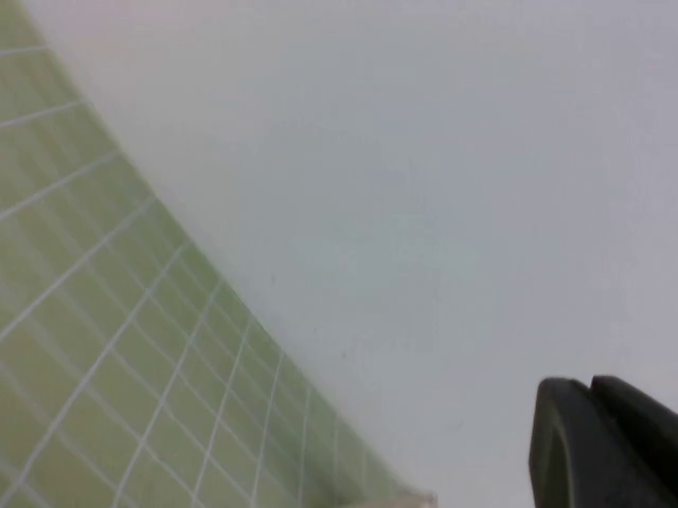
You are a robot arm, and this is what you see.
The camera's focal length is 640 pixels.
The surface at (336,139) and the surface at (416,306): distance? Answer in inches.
Just about 7.3 inches.

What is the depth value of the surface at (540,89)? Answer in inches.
About 20.5 inches from the camera.

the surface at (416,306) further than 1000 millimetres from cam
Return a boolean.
False

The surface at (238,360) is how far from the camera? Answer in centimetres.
Approximately 56.7 centimetres.

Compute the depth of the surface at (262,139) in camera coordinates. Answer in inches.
Around 22.4 inches.

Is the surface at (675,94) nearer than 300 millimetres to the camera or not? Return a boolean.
False

